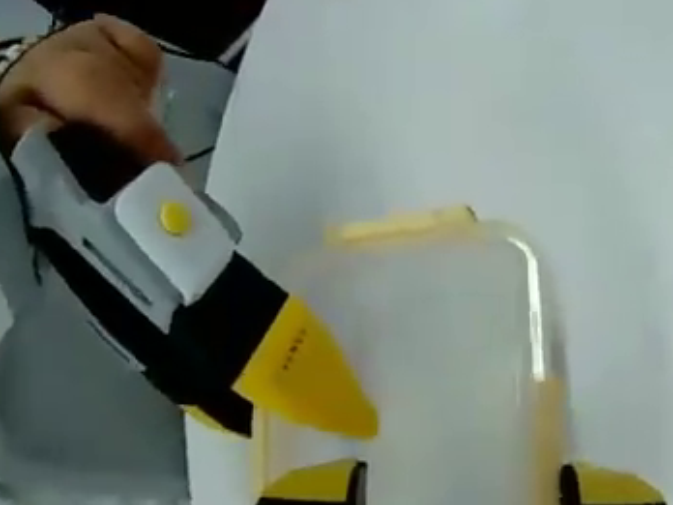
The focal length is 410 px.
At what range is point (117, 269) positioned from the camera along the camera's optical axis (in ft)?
0.312

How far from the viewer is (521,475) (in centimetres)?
15.1

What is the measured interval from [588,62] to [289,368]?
0.248 meters

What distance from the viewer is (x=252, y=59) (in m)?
0.436

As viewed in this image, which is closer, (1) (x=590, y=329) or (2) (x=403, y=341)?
(1) (x=590, y=329)

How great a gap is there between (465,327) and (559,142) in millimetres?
118

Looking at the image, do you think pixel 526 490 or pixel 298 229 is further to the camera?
pixel 298 229

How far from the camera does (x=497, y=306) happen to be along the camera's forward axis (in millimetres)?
187

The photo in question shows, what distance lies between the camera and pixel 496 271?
193 millimetres

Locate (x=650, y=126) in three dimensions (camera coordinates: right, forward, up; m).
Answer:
(0.167, 0.170, 0.076)

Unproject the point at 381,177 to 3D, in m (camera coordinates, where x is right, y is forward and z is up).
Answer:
(0.028, 0.256, 0.048)

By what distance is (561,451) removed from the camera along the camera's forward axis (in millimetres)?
145

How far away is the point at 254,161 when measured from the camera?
0.342 meters

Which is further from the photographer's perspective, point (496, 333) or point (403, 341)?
point (403, 341)

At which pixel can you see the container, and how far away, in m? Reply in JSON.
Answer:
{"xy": [420, 397], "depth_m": 0.192}

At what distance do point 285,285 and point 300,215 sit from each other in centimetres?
5.0

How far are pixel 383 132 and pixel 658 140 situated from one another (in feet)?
0.573

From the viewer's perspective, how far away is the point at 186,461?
28.4 centimetres
